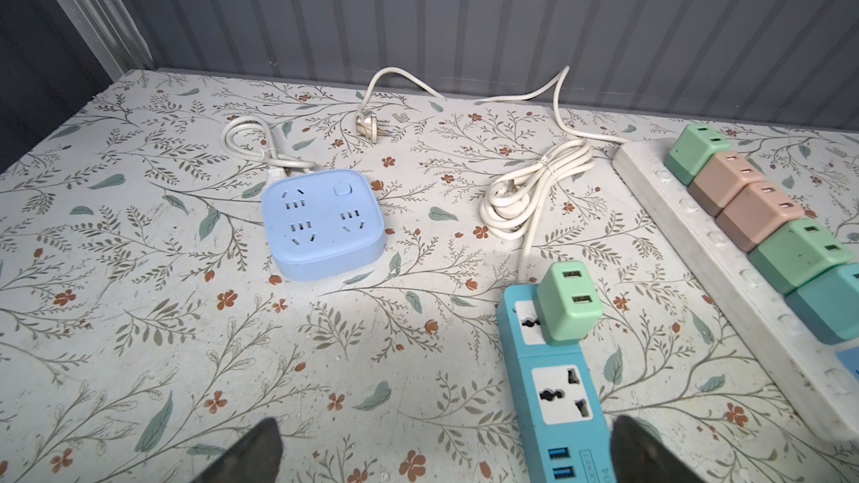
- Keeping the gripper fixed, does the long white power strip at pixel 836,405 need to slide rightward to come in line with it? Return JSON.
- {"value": false}
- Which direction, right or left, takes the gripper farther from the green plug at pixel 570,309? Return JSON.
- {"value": "left"}
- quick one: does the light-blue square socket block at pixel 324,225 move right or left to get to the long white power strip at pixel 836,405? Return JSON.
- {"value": "right"}
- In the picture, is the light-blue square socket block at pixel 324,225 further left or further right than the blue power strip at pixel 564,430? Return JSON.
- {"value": "left"}
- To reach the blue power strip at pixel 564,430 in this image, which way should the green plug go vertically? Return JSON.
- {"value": "down"}
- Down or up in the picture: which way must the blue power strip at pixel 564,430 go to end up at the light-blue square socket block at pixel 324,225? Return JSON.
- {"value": "up"}
